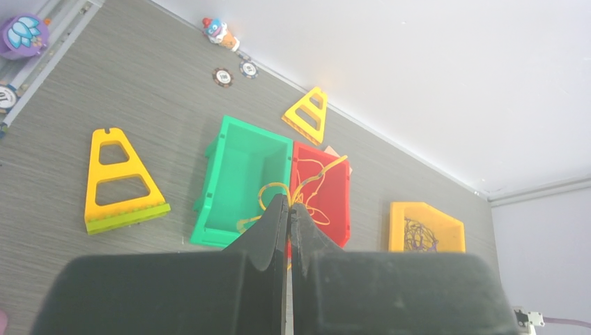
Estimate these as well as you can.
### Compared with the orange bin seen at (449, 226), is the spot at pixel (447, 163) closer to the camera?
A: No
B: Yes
A

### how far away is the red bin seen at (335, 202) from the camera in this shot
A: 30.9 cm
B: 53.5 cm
B

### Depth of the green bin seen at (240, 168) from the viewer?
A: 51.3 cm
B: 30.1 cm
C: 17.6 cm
A

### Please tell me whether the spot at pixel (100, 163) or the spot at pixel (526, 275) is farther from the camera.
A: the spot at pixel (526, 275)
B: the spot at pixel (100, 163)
A

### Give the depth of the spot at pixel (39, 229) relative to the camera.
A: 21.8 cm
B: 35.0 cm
B

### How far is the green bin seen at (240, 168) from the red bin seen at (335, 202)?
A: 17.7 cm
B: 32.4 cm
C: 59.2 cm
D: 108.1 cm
A

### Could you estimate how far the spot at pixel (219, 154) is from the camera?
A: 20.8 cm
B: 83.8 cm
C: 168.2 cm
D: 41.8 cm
D

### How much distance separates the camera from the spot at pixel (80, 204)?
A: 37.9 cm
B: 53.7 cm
A

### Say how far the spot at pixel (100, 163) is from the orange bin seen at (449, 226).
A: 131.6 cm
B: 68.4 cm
B

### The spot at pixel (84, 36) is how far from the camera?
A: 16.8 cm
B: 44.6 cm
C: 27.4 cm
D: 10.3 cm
B

